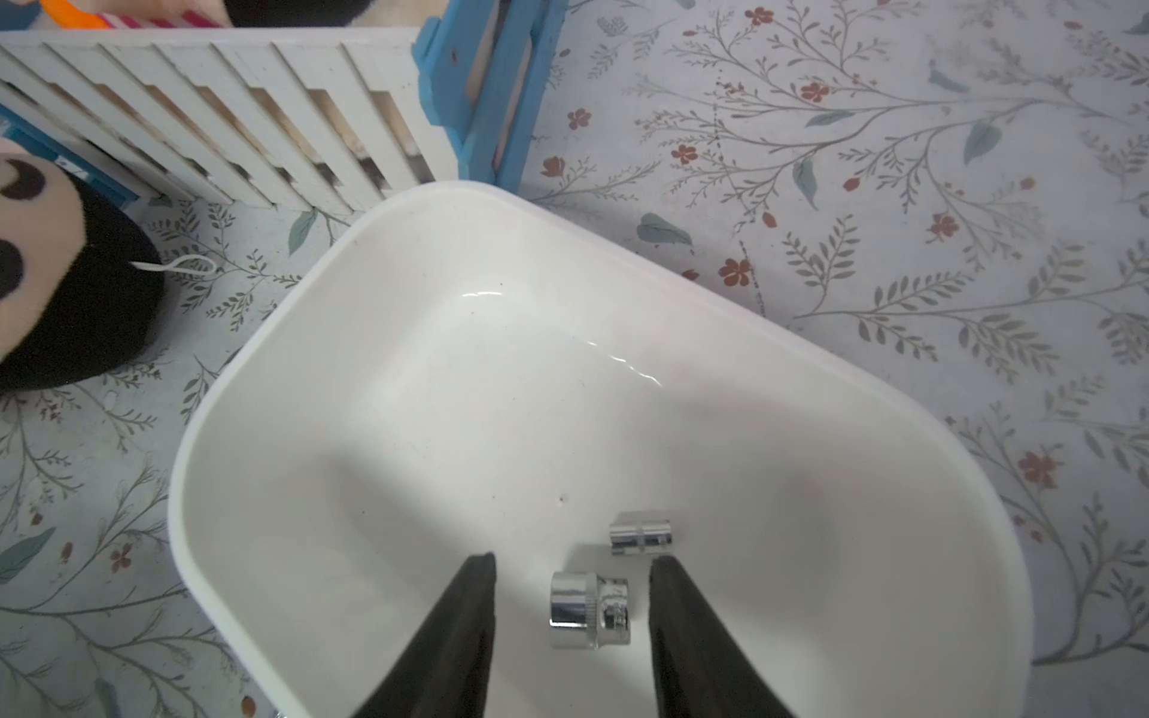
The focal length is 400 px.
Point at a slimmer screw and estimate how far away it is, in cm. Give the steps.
Location: (641, 534)
Opposite edges: (610, 541), (672, 536)
Size in pixels = √((672 − 610)² + (541 − 536)²) = 62 px
Physical size ≈ 2.6 cm
Depth = focal length × physical size ÷ size in pixels = 400 × 2.6 ÷ 62 = 16.8 cm
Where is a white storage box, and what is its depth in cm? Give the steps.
Location: (187, 498)
Opposite edges: (179, 449), (965, 449)
Size in pixels = 965 − 179 = 786 px
Physical size ≈ 25.4 cm
Depth = focal length × physical size ÷ size in pixels = 400 × 25.4 ÷ 786 = 12.9 cm
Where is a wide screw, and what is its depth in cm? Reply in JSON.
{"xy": [590, 611], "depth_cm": 15.7}
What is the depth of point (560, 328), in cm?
20.9
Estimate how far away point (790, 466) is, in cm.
17.3
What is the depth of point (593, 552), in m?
0.174
